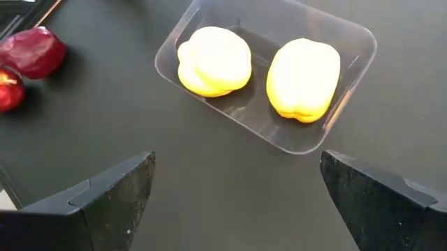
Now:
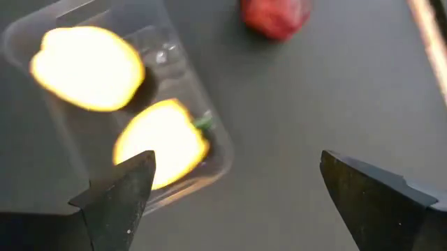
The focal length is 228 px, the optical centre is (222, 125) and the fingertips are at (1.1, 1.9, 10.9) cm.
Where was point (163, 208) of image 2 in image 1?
[332, 129]
